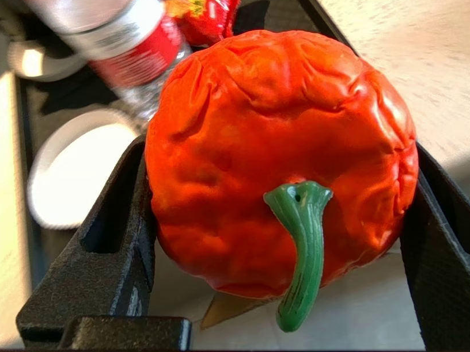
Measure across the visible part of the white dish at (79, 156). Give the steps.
Physical span ≈ 12.0 cm
Opposite edges: (36, 221), (111, 109)
Apparent span = √((111 - 36)² + (221 - 109)²) = 135 px
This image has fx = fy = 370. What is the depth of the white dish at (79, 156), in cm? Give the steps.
Depth = focal length · physical span / apparent span = 370 · 12.0 / 135 = 32.9 cm
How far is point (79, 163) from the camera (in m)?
0.36
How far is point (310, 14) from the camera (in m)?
0.35
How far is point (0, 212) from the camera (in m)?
0.35
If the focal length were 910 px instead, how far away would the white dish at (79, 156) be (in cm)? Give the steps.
Depth = focal length · physical span / apparent span = 910 · 12.0 / 135 = 80.9 cm
